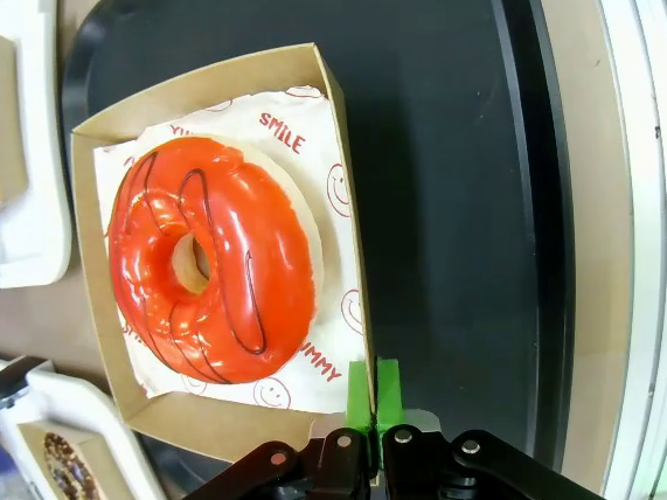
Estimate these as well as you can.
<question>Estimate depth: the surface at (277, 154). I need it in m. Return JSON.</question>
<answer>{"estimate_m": 0.135}</answer>
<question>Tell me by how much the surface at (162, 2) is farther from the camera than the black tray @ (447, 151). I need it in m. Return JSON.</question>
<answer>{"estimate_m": 0.029}</answer>
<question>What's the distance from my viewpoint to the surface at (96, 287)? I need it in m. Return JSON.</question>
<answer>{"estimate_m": 0.164}</answer>
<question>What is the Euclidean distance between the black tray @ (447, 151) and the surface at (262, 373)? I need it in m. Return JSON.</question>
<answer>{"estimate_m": 0.113}</answer>
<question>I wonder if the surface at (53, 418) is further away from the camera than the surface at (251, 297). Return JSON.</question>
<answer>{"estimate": true}</answer>
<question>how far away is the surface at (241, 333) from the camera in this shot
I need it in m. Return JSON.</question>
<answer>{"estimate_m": 0.129}</answer>
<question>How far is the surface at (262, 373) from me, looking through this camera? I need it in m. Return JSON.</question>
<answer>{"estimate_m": 0.136}</answer>
